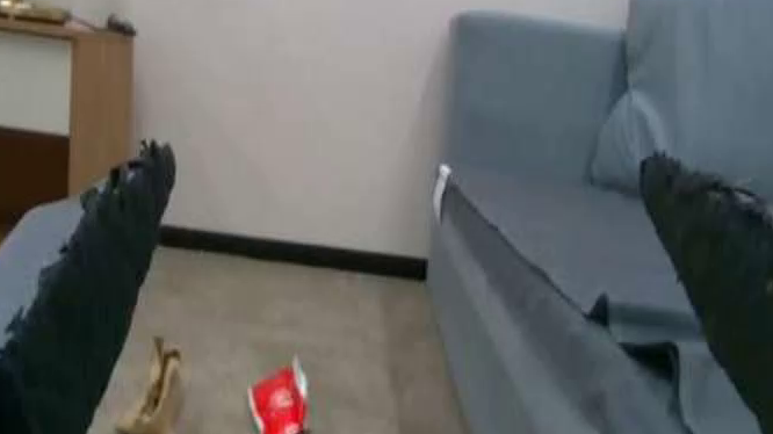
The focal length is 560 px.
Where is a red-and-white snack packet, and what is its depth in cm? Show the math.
Pixel: (279, 399)
Endpoints: (252, 414), (305, 399)
Apparent span = √((305 - 252)² + (414 - 399)²) = 55 px
Actual span ≈ 9.3 cm
Depth = focal length · actual span / apparent span = 560 · 9.3 / 55 = 94.7 cm
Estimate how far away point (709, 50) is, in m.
1.114
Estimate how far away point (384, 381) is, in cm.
110.6
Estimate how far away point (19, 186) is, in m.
1.433
